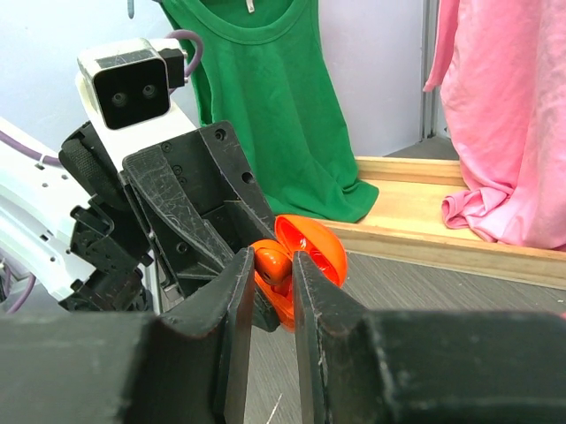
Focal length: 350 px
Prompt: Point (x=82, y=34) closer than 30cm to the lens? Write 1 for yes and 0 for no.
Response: 0

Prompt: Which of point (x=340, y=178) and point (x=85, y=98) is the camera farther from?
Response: point (x=340, y=178)

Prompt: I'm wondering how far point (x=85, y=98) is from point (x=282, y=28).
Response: approximately 43.0cm

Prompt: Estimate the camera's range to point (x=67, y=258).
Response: approximately 39.6cm

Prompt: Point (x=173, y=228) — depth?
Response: approximately 18.3cm

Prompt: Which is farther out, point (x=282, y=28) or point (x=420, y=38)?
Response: point (x=420, y=38)

